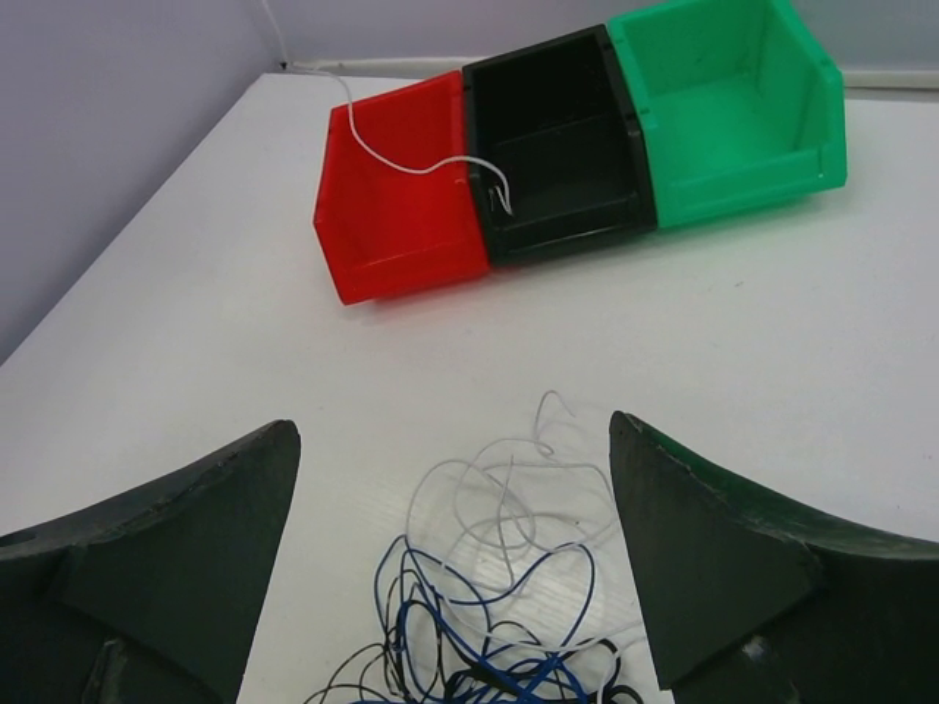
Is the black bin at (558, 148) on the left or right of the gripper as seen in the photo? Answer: Right, as far as I can tell.
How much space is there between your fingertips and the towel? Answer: The camera can't see the towel from here.
